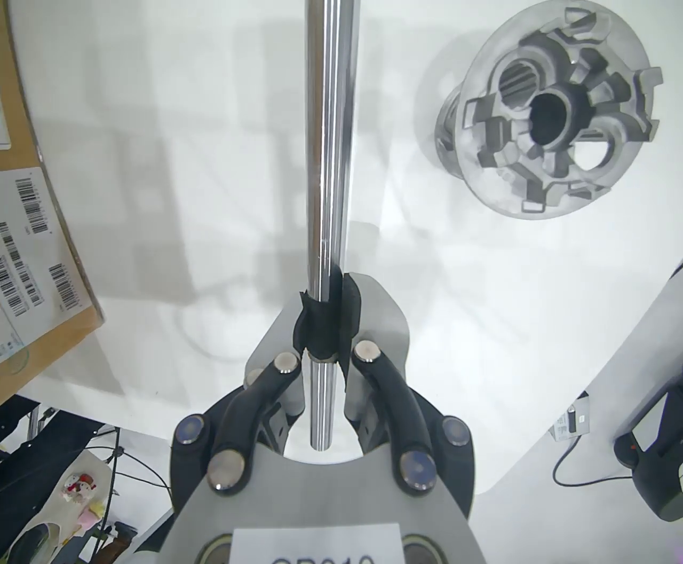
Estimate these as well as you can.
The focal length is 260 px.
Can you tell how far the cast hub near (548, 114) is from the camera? 69 mm from the camera.
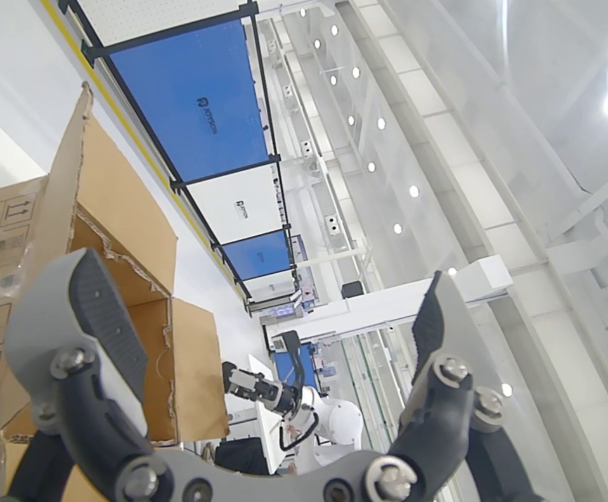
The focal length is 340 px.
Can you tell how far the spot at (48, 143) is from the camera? 1464 mm from the camera.
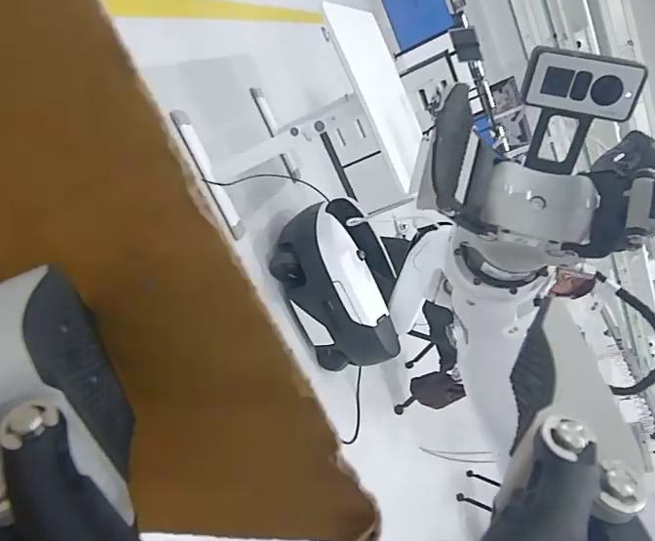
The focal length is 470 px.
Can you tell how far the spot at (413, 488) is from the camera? 2603 mm from the camera.
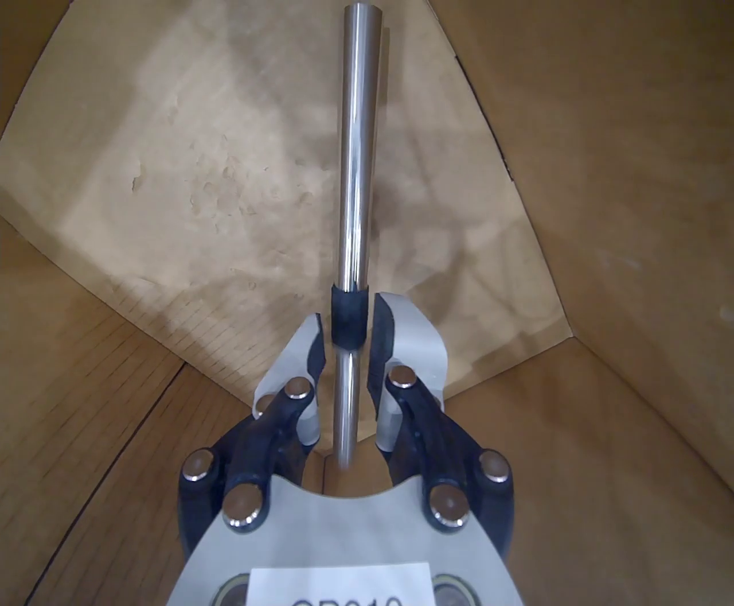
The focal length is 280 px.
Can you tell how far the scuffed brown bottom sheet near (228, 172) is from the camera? 128 mm from the camera.
